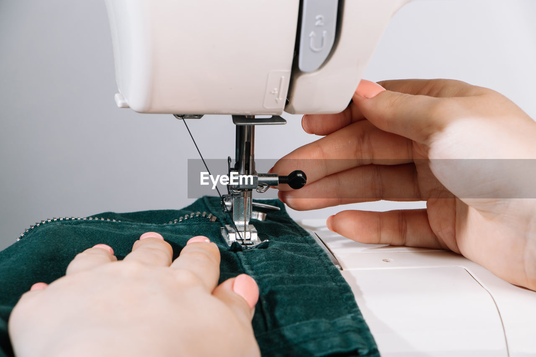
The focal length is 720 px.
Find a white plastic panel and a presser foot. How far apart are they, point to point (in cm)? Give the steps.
White plastic panel: at (429, 313), depth ≈ 27.7 cm
Presser foot: at (240, 237), depth ≈ 32.1 cm
Gap in the image plane ≈ 7.8 cm
Depth gap = 32.1 − 27.7 = 4.4 cm
Straight-line distance = √(gap in the image plane² + depth gap²) = √(7.8² + 4.4²) = 9.0 cm
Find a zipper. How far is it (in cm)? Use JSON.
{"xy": [179, 219], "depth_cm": 35.5}
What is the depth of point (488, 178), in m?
0.299
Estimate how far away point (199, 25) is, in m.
0.255
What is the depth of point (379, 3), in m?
0.266
